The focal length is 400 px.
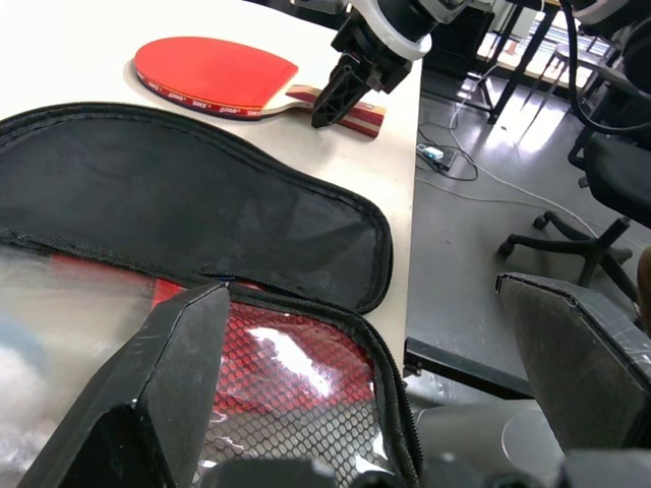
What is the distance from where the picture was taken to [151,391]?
6.1 cm

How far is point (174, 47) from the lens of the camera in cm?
39.6

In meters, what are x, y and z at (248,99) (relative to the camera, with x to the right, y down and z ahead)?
(-0.070, -0.134, 0.359)

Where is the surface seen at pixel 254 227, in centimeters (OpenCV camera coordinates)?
(-4.6, -1.3, 25.8)

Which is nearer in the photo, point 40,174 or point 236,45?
point 40,174

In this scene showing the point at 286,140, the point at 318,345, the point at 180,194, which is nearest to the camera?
the point at 318,345

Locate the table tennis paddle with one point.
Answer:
[213, 75]

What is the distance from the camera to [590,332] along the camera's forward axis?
0.225 ft

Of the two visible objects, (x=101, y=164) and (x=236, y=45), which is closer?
(x=101, y=164)

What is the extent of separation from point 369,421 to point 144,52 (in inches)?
14.90

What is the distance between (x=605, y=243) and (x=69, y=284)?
1626 millimetres

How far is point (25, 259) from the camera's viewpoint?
202 millimetres

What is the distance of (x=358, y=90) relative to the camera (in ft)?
1.096

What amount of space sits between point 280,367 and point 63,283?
0.383 ft

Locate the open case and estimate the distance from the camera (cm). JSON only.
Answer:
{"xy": [204, 224], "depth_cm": 24.8}

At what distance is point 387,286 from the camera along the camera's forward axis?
237 millimetres

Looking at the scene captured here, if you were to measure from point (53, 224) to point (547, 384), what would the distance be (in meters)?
0.242

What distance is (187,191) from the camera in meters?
0.265

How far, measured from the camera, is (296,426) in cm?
16.8
